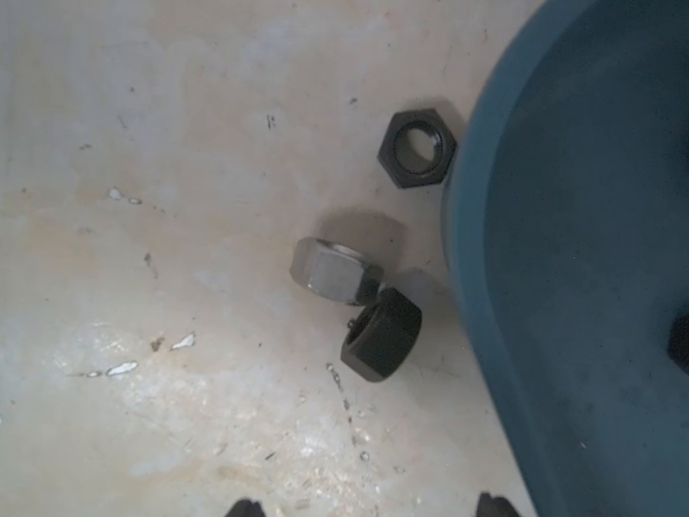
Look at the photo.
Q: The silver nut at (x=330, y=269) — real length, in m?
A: I'd guess 0.028 metres.
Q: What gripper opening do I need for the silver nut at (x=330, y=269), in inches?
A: My estimate is 0.6 inches.
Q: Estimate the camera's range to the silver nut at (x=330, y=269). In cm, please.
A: Close to 13.5 centimetres.
